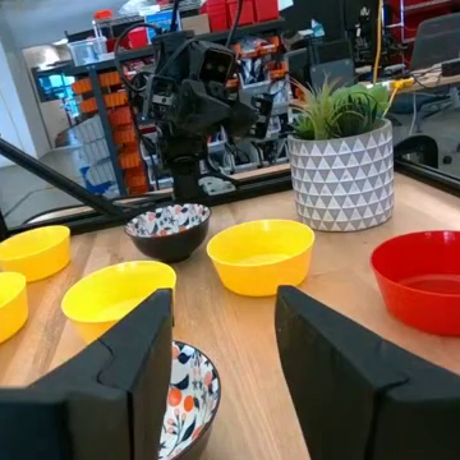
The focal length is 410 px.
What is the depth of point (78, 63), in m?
2.72
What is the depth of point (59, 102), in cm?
474.7
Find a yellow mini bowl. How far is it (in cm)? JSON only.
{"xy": [27, 257], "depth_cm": 57.6}
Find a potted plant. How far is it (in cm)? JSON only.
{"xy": [341, 161], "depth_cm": 50.3}
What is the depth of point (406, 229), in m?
0.51
